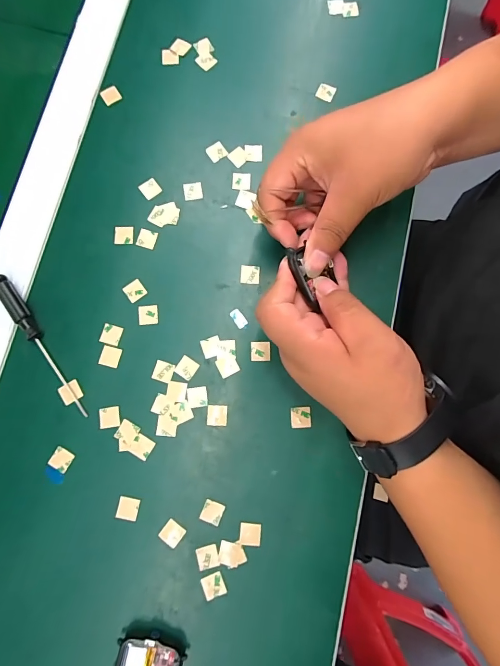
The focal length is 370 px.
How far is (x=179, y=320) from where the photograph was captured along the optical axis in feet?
0.989

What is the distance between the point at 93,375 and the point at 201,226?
151mm

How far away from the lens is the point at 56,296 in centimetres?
29.7

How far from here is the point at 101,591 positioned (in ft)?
0.907

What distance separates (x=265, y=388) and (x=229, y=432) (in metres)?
0.044

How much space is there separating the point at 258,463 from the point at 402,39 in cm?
41.0

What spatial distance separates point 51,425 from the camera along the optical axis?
29.1cm

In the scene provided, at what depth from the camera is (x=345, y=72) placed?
1.086ft

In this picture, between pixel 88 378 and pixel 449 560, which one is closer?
pixel 449 560

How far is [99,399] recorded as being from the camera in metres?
0.294

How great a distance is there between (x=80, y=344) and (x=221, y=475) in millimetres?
152

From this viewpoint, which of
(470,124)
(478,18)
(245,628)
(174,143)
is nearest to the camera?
(470,124)

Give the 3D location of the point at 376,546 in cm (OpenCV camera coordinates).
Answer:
(13.9, 23.4, 41.9)

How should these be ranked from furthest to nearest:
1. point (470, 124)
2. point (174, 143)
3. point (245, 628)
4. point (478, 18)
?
point (478, 18) > point (174, 143) > point (245, 628) > point (470, 124)

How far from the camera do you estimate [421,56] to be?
1.121 feet

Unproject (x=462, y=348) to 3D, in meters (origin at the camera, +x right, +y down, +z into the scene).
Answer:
(0.156, 0.011, 0.272)

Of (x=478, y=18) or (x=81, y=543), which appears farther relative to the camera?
(x=478, y=18)

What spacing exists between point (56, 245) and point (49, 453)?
6.52 inches

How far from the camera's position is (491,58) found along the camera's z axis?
222 millimetres

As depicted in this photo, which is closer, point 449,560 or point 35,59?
point 449,560

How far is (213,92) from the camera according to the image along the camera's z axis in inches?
12.81

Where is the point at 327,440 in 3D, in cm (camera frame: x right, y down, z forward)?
(5.9, 8.2, 28.8)

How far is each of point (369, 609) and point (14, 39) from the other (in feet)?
3.486
